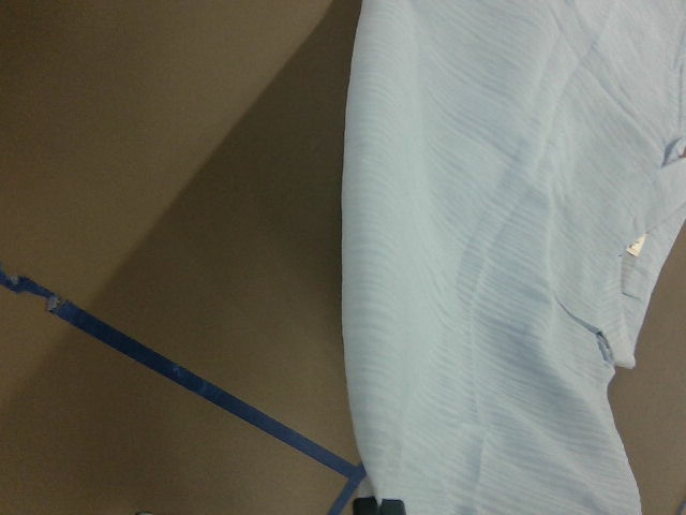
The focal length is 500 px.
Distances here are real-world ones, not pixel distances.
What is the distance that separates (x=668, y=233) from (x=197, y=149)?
428 mm

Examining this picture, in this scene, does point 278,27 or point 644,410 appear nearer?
point 278,27

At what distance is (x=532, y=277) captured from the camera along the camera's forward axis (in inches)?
14.85

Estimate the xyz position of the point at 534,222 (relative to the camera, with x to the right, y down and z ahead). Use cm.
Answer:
(14.4, -2.9, 37.7)

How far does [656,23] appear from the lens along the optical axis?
424 millimetres

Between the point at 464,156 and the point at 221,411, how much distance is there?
0.238m

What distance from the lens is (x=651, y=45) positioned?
16.83 inches

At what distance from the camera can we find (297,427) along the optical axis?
327mm

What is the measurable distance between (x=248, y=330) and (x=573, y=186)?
283 mm

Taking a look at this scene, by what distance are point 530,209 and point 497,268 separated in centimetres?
5.3

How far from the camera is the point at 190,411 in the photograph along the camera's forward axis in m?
0.299

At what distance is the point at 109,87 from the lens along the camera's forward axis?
272mm

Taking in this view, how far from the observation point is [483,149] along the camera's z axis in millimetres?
363

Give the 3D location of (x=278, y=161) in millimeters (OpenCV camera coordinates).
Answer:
(-41, -62, 311)

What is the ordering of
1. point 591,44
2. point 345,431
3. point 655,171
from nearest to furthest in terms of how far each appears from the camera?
point 345,431, point 591,44, point 655,171

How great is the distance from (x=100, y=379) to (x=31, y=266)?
0.233 feet

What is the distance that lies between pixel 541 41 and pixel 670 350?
1.058ft

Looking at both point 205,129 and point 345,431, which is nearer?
point 205,129

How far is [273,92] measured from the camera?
307mm

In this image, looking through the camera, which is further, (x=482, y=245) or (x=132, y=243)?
(x=482, y=245)

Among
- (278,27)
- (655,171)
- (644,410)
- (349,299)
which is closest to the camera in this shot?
(349,299)

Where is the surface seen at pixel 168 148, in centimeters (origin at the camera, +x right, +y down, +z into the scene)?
(-10.0, -6.4, 28.6)

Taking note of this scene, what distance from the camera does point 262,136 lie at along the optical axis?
30.6 cm
